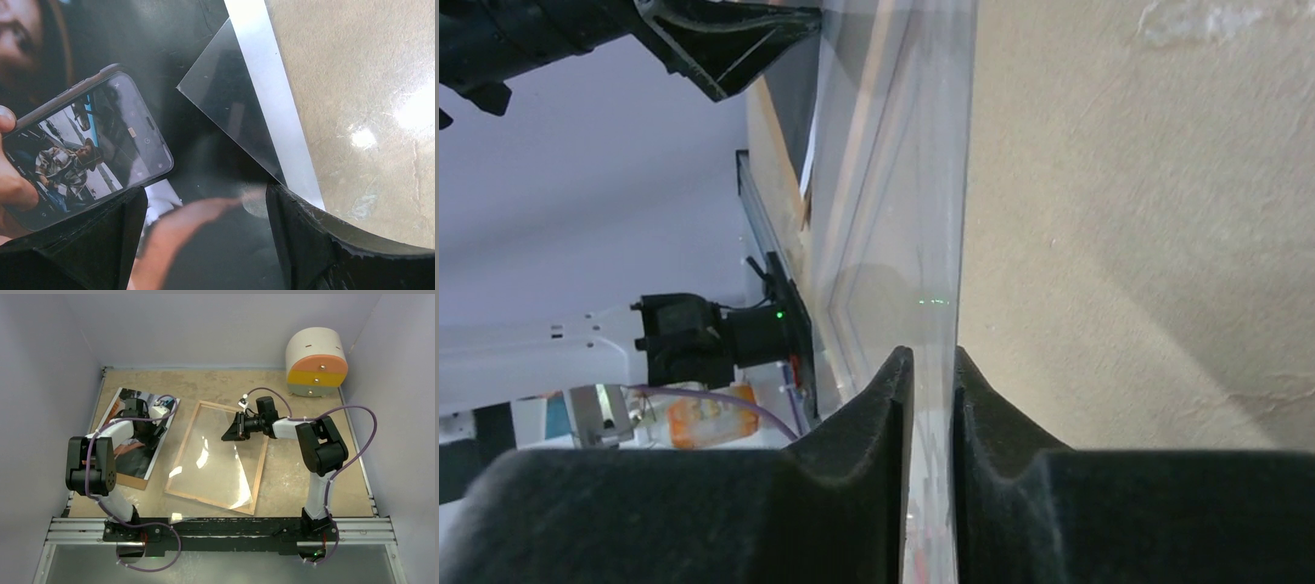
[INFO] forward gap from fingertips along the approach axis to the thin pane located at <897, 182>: 14.3 centimeters
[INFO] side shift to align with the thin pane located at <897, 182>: left 1.8 centimeters
